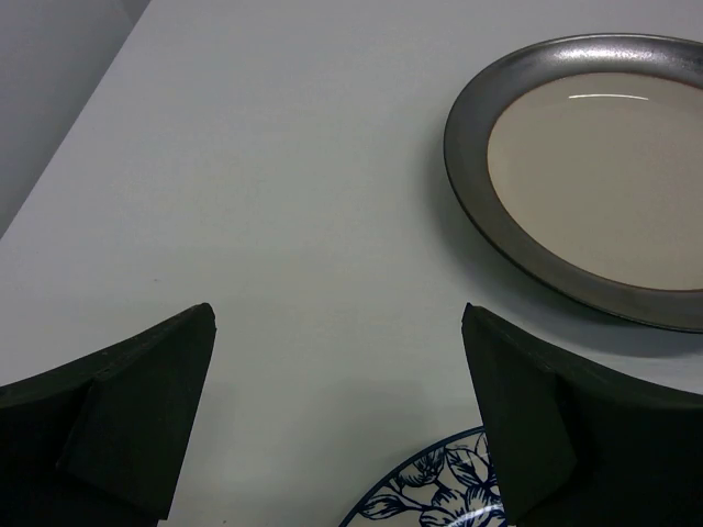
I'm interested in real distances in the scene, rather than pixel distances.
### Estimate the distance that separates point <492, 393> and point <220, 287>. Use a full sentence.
The vector from point <492, 393> to point <220, 287> has a length of 181 mm.

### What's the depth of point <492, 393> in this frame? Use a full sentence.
From where the picture was taken, point <492, 393> is about 119 mm away.

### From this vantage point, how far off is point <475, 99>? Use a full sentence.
Point <475, 99> has a depth from the camera of 284 mm.

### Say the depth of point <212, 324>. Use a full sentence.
Along the camera's viewing axis, point <212, 324> is 152 mm out.

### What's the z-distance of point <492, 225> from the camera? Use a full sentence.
The camera sees point <492, 225> at a depth of 229 mm.

